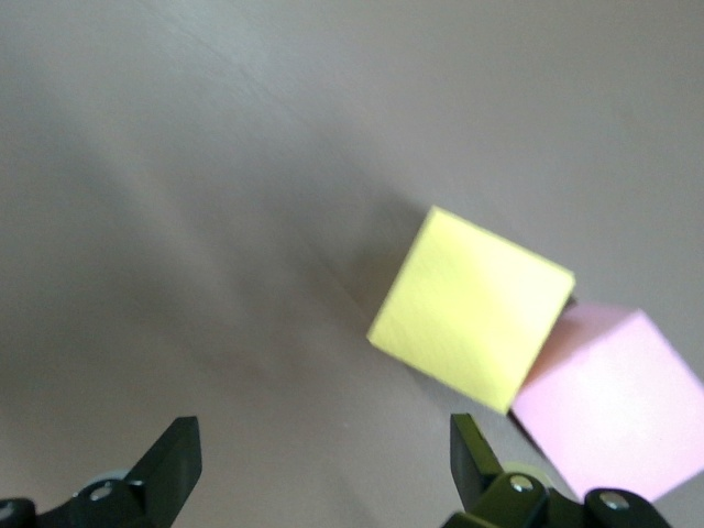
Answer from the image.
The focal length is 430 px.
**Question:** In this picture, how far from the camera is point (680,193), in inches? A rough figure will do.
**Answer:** I'd estimate 9 inches.

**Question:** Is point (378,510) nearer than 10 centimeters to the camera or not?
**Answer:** No

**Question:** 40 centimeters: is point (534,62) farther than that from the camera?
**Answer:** No

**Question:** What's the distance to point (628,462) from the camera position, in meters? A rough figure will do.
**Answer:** 0.16 meters from the camera.

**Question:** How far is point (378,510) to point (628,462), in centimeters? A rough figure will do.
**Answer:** It comes to 13 centimeters.

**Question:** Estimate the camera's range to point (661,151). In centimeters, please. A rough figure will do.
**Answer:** That's 22 centimeters.

